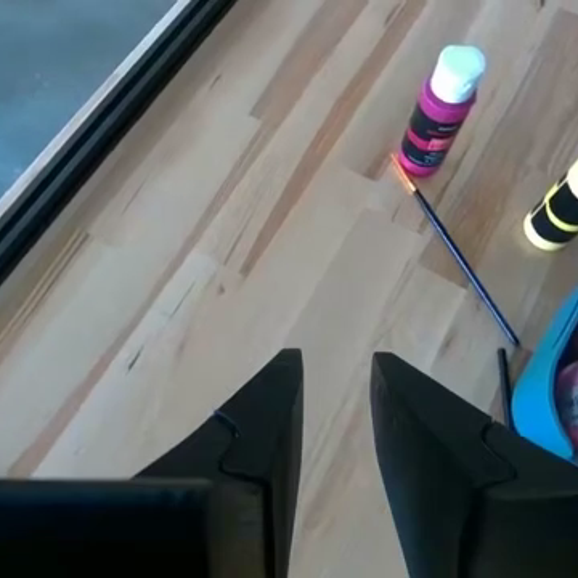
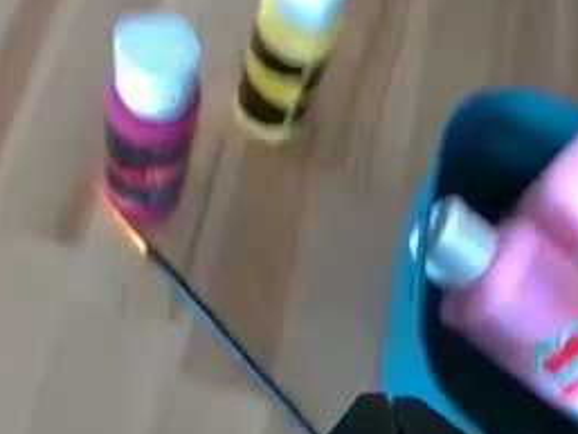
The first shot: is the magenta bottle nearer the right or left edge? Right.
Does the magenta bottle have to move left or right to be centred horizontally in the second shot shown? Right.
